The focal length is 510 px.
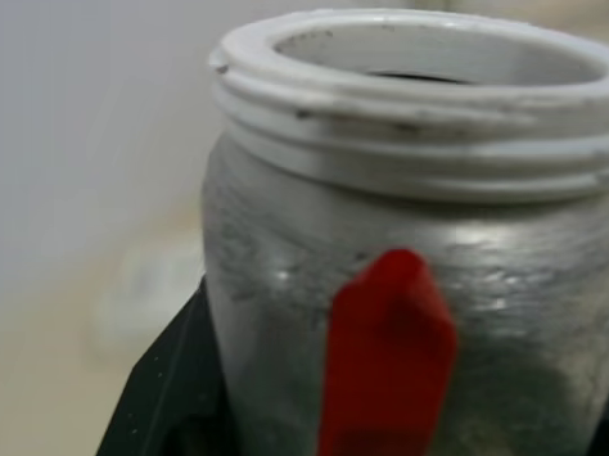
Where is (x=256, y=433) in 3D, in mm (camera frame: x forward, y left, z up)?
(61, 6, -25)

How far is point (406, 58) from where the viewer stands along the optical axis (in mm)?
73

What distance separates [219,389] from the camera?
6.2 centimetres

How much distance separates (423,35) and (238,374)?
52mm

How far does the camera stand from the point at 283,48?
66 mm

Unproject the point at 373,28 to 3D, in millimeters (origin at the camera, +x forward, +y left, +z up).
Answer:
(71, -10, 28)

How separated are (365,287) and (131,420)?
32mm

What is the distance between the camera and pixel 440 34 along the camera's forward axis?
7.1cm

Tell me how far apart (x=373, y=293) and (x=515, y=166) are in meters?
0.02

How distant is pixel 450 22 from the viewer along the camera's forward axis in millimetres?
72

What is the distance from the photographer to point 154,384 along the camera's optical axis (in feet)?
0.21

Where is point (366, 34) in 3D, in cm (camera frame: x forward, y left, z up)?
(7.1, -0.9, 2.7)

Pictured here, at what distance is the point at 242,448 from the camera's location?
0.06 m

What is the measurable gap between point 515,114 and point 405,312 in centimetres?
2.6

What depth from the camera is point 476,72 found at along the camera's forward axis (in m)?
0.07

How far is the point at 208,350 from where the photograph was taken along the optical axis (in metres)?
0.07
